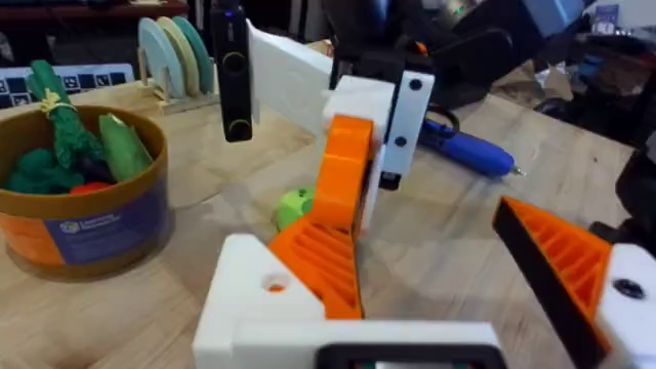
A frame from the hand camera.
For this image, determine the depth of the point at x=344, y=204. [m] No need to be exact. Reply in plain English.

The range from the camera to the point at x=344, y=204 is 0.14 m.

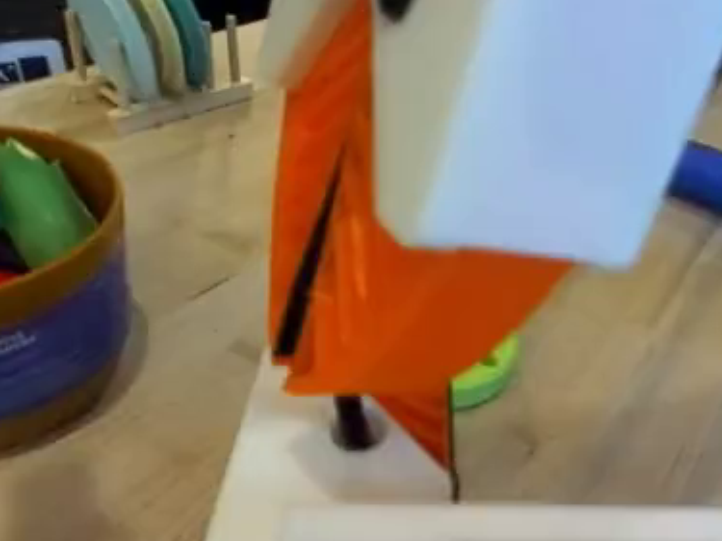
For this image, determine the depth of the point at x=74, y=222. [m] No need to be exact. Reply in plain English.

The range from the camera to the point at x=74, y=222 is 0.35 m.

